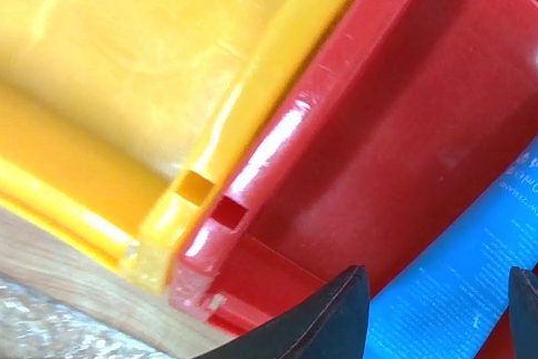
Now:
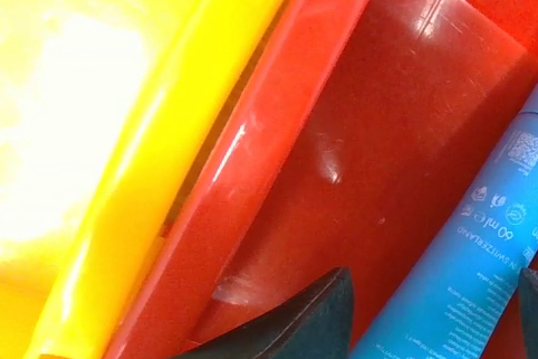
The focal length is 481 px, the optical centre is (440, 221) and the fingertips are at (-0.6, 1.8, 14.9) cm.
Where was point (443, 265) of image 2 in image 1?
[485, 211]
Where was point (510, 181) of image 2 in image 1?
out of view
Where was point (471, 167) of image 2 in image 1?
[525, 140]
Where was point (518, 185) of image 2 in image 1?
out of view
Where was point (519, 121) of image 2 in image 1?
out of view
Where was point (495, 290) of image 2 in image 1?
[525, 237]
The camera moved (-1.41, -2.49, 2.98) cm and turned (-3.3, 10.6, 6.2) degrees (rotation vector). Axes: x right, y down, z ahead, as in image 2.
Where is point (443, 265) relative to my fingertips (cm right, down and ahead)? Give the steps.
In image 1: (485, 211)
Lens distortion: small
Without the rotation = (485, 211) rotated by (3.3, -10.6, -6.2) degrees = (393, 183)
Disparity in y = 183 − 265 = -82 px
Pixels from centre = 183 − 221 = -38 px
Depth = (focal length × move down − pixels from centre × move ahead) / disparity = (481 × (-2.49) − (-38) × 2.98) / (-82) = (-1197.69 − (-113.24)) / (-82) = -1084.45 / (-82) = 13.2 cm
Right of the camera = (x − centre x) × depth / focal length = (443 − 440) × 13.2 / 481 = 0.1 cm
Down from the camera = (y − centre y) × depth / focal length = (265 − 221) × 13.2 / 481 = 1.2 cm
From the fingertips = (right, down, depth) − fingertips = (0.1, 1.2, 13.2) − (-0.6, 1.8, 14.9) = (0.7, -0.6, -1.7) cm
Between the fingers? maybe
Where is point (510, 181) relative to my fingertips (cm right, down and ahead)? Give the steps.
In image 1: out of view, so can't triangulate
Depth ≈ 14.0 cm
Right of the camera = (x − centre x) × depth / focal length = (510 − 440) × 14.0 / 481 = 2.0 cm
Down from the camera = (y − centre y) × depth / focal length = (181 − 221) × 14.0 / 481 = -1.2 cm
From the fingertips = (right, down, depth) − fingertips = (2.0, -1.2, 14.0) − (-0.6, 1.8, 14.9) = (2.6, -3.0, -0.9) cm
Between the fingers? no
